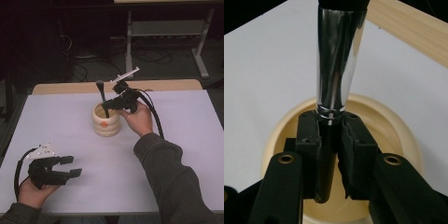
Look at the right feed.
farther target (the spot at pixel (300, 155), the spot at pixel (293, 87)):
The spot at pixel (293, 87)
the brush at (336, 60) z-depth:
0.072 m
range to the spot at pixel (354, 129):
0.085 m
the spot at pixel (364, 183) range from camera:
0.076 m
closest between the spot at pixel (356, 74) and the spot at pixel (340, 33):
The spot at pixel (340, 33)
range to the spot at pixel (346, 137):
0.083 m
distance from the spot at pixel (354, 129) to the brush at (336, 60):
0.029 m
